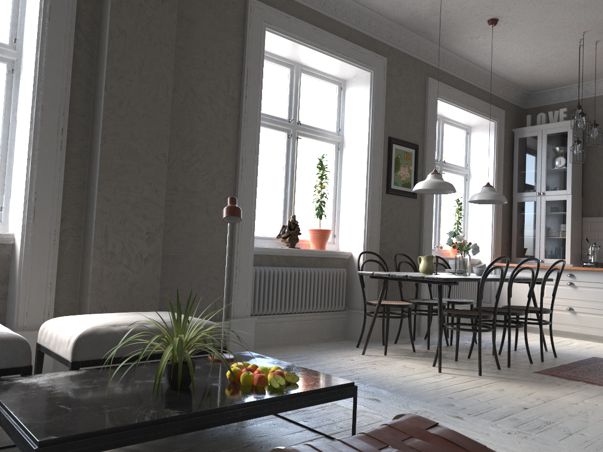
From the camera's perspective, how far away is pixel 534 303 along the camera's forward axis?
5.22 metres

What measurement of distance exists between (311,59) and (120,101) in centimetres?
223

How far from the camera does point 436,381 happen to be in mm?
3684

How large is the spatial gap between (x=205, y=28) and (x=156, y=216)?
1584 mm

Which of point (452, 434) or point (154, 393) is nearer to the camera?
point (452, 434)

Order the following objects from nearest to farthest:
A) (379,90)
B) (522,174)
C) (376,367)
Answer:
(376,367), (379,90), (522,174)

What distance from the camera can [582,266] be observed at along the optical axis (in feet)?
21.5

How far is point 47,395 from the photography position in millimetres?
1916

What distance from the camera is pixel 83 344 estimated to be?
2412 mm

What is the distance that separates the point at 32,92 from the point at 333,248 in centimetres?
315

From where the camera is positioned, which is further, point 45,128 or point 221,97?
point 221,97

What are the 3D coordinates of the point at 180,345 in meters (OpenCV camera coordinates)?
(-0.54, 0.45, 1.96)

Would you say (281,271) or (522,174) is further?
(522,174)

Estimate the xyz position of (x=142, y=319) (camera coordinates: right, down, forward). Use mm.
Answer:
(-954, 493, 2738)

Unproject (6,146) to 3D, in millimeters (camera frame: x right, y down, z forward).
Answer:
(-2136, -537, 3511)

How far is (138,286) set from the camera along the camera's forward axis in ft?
11.5

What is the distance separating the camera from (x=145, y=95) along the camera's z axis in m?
3.56

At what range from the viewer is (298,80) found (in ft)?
17.2

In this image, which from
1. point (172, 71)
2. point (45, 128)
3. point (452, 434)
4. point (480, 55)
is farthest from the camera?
point (480, 55)

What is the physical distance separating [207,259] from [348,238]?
71.3 inches

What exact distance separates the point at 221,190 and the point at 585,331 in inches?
179

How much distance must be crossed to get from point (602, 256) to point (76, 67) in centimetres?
633

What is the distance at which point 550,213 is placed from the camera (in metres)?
6.90
